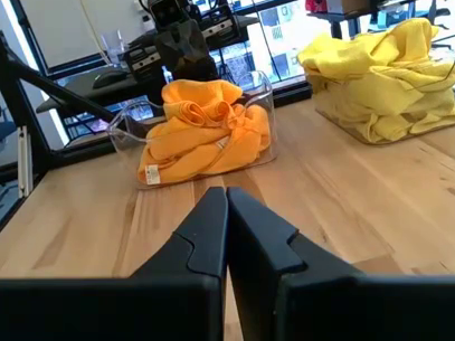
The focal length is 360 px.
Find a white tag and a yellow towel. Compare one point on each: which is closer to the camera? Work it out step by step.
White tag: pixel (151, 169), depth ≈ 56.0 cm
Yellow towel: pixel (382, 90), depth ≈ 47.0 cm
Depths: 47.0 < 56.0
Closer to the camera: yellow towel
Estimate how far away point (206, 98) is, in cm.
53.0
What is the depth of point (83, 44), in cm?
343.4
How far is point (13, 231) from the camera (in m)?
0.57
